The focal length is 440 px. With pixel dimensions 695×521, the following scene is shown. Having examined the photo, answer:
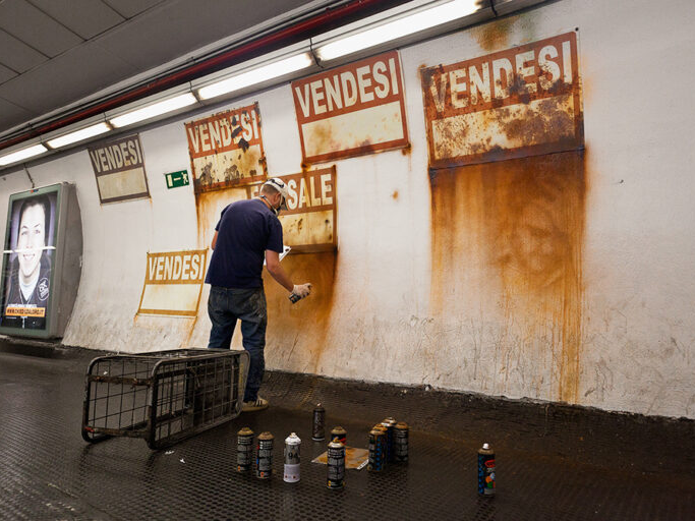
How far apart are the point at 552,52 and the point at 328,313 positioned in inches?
103

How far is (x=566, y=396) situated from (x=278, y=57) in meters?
3.42

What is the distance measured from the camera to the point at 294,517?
66.8 inches

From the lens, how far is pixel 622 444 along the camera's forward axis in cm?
246

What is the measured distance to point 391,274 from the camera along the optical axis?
3629mm

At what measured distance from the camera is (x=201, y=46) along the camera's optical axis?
4400mm

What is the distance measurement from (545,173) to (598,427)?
1649 millimetres

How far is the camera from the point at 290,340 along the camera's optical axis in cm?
406

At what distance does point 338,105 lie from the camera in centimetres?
391

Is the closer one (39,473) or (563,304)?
(39,473)

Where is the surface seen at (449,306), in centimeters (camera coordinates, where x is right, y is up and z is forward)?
(77, -35, 332)

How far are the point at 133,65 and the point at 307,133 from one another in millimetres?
2264

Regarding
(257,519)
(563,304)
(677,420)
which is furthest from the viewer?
(563,304)

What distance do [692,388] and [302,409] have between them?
8.02 ft

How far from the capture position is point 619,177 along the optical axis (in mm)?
2787

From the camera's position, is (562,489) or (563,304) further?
(563,304)

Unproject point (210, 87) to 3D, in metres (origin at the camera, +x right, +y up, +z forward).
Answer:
(-1.34, 1.69, 4.24)

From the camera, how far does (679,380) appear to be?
2.50 meters

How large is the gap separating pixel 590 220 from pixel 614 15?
132cm

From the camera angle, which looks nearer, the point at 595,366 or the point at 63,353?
the point at 595,366

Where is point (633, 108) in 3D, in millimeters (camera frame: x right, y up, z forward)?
(1789, 952, 2765)

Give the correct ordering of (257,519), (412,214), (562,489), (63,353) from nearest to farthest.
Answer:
(257,519) < (562,489) < (412,214) < (63,353)

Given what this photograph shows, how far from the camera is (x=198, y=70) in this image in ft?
14.0
